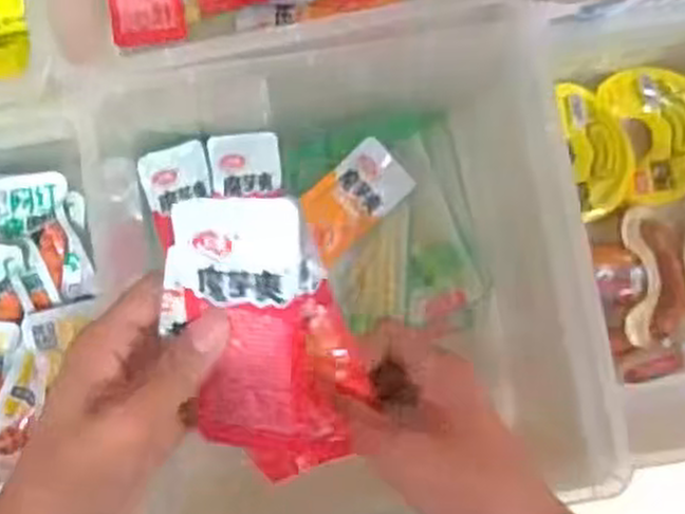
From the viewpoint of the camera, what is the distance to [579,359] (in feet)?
1.78

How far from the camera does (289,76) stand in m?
0.62

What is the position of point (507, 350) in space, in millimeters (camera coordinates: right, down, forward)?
(121, 68, 650)

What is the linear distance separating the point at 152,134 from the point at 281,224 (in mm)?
287

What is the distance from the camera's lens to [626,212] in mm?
676

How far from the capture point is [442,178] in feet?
2.17

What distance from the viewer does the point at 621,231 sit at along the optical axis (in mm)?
677

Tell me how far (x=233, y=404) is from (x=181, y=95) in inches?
11.49

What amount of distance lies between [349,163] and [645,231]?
0.24 metres

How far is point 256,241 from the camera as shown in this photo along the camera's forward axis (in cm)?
34.9

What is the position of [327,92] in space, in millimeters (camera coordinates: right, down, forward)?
(-12, -126, 633)

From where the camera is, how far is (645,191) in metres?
0.68

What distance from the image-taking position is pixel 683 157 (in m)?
0.67

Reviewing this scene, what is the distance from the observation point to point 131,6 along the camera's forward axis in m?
0.58

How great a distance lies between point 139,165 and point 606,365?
339 millimetres

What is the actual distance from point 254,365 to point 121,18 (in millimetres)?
319

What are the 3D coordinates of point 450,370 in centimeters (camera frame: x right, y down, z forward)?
(4.9, 5.1, 39.9)

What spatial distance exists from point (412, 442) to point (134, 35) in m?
0.35
